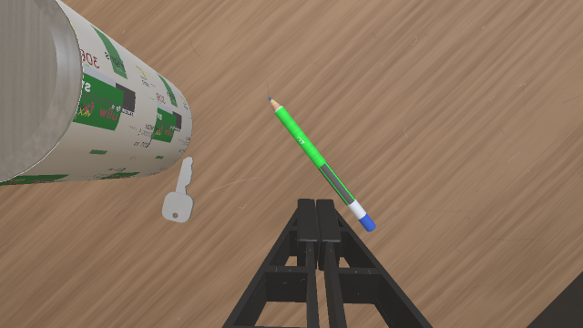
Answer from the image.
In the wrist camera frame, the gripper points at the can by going up.
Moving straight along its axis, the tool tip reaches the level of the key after five centimetres.
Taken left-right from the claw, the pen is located one centimetre right.
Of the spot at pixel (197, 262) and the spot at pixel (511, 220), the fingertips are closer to the spot at pixel (197, 262).
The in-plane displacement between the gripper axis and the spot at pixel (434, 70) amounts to nine centimetres right and five centimetres up.
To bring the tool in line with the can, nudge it left.
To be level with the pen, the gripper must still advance six centimetres.
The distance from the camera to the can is nine centimetres.
